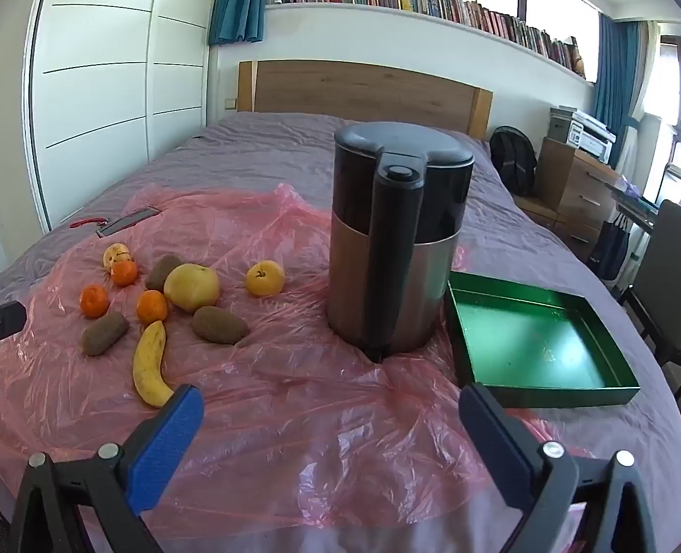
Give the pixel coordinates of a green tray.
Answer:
(621,377)

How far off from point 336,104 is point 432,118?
57.5cm

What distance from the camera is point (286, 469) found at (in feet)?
0.656

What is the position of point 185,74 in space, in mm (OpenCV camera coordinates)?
(-900, -1227, 1327)

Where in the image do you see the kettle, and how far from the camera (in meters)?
[397, 243], 0.187 meters

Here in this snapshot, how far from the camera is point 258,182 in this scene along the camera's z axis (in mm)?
737

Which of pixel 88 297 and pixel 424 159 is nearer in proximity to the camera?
pixel 424 159

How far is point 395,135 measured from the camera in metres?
0.245

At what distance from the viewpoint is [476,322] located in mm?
386

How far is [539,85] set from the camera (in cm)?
135.5

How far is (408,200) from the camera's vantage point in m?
0.170

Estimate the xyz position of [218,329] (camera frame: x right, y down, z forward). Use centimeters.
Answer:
(-13.7, 5.9, 31.9)

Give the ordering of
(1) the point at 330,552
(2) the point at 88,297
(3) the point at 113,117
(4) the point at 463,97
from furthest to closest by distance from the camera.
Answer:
(4) the point at 463,97
(3) the point at 113,117
(2) the point at 88,297
(1) the point at 330,552

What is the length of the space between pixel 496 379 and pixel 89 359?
0.484 meters

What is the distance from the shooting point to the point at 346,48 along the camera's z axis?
1.446 m

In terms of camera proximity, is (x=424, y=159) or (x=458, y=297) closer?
(x=424, y=159)

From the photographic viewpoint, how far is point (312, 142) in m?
1.274

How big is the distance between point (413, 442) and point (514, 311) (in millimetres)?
298

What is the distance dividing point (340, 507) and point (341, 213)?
25.2 cm
